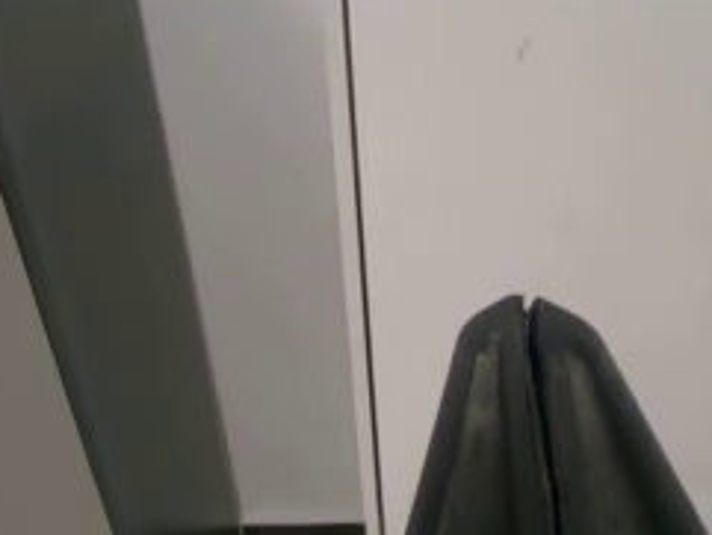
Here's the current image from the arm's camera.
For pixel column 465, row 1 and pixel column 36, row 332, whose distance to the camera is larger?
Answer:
Pixel column 36, row 332.
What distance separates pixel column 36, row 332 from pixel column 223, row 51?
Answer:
Approximately 282 millimeters.
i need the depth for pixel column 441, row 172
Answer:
Approximately 505 millimeters.
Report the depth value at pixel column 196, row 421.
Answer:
Approximately 860 millimeters.
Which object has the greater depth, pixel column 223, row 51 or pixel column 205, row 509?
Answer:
Pixel column 205, row 509.
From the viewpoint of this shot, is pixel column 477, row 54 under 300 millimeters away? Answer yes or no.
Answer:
No.
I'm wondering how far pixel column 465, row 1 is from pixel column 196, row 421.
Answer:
Approximately 512 millimeters.
